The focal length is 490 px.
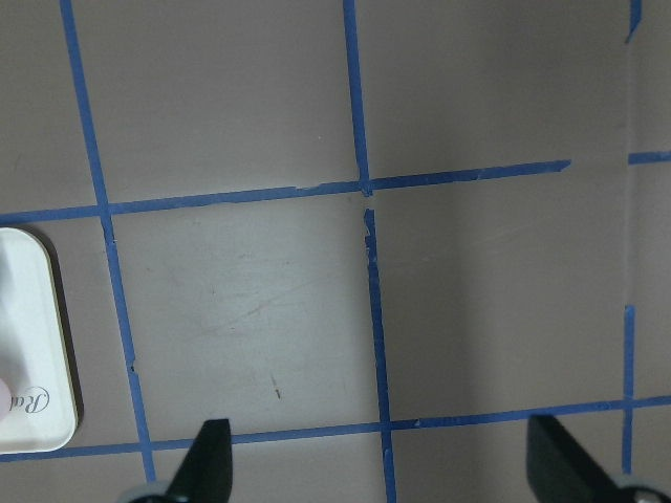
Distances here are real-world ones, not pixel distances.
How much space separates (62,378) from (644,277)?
565mm

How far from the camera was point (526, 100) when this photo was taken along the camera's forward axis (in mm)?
427

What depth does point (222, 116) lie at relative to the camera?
0.430 metres

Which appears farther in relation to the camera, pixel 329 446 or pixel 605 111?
pixel 329 446

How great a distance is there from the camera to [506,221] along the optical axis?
44.7 centimetres

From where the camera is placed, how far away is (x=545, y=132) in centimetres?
43.2

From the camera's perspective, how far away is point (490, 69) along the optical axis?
1.386ft

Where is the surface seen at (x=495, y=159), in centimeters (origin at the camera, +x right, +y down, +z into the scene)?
(14.1, -8.4, 43.7)

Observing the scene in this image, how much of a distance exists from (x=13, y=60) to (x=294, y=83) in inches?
9.64

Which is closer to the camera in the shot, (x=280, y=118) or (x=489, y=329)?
(x=280, y=118)

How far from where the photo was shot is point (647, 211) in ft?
1.460

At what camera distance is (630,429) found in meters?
0.485

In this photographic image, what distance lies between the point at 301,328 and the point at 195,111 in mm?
220

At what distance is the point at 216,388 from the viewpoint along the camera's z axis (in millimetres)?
477

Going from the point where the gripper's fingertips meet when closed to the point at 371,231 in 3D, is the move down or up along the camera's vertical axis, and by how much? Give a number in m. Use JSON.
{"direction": "up", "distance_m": 0.078}

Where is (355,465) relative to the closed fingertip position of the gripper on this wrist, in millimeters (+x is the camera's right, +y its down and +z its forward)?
(5, 157, 331)

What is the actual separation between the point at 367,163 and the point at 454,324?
6.82 inches

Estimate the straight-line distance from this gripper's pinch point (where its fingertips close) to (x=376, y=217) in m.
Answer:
0.301

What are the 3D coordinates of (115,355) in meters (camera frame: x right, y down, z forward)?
(-0.215, 0.099, 0.470)

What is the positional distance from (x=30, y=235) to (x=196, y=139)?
0.176m

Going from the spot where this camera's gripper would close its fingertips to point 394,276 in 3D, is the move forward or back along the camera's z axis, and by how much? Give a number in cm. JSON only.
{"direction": "forward", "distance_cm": 29.6}

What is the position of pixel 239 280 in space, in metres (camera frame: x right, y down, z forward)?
(-0.093, 0.025, 0.457)

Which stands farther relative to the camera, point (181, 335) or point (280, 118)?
point (181, 335)

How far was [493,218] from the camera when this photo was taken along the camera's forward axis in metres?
0.446

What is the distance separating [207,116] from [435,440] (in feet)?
1.244
